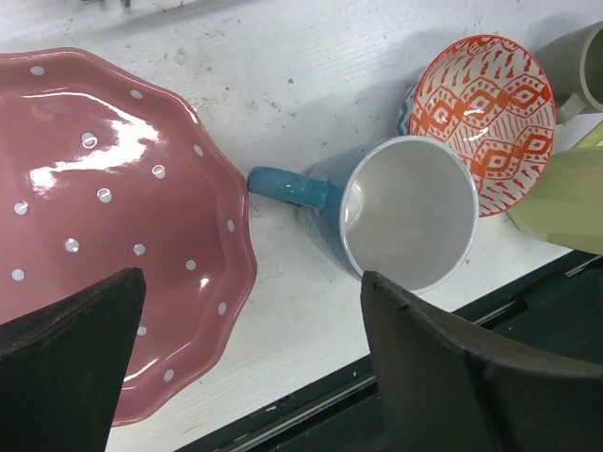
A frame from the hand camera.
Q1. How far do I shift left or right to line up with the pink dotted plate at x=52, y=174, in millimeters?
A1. 105 millimeters left

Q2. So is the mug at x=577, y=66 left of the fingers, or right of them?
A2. right

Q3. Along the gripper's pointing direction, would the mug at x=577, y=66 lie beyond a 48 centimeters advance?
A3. no

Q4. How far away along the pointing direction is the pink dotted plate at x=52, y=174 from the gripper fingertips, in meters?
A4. approx. 0.07 meters

